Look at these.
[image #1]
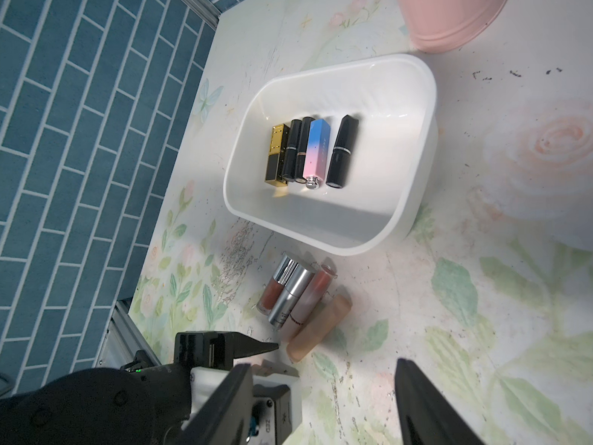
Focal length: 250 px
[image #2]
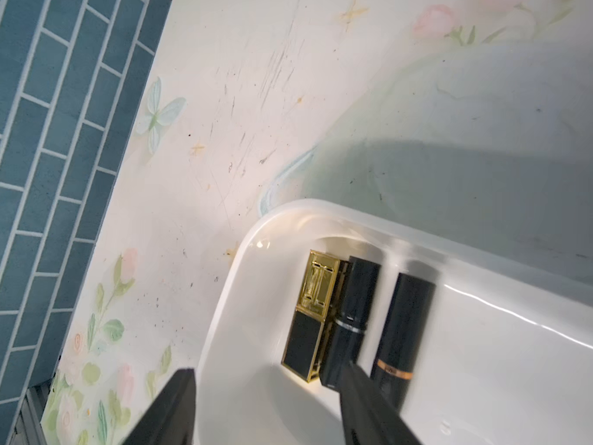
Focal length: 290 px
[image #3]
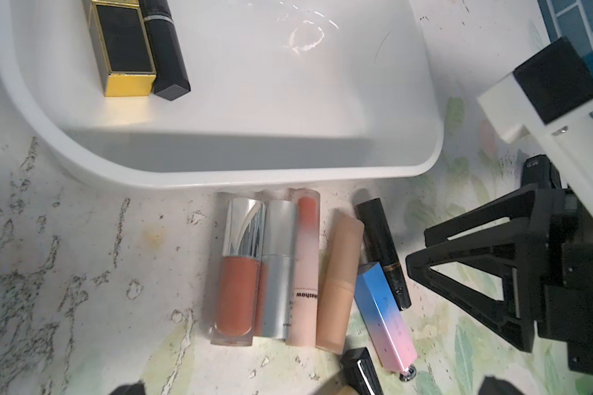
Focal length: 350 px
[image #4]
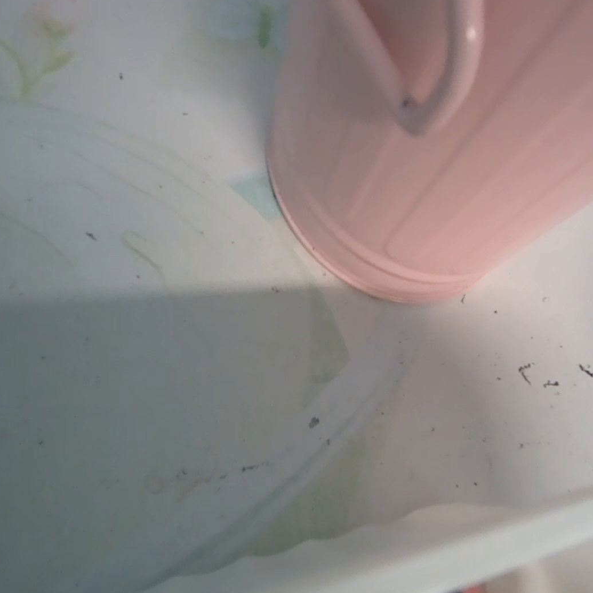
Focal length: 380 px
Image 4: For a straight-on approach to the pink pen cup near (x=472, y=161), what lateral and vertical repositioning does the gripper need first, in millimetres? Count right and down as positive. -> [21, -85]
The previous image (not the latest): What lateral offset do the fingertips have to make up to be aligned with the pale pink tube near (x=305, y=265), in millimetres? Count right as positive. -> -4
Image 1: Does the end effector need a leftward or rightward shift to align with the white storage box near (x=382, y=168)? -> right
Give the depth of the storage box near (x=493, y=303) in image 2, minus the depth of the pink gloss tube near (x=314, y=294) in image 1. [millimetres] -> -123
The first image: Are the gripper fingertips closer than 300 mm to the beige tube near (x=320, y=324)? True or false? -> True.
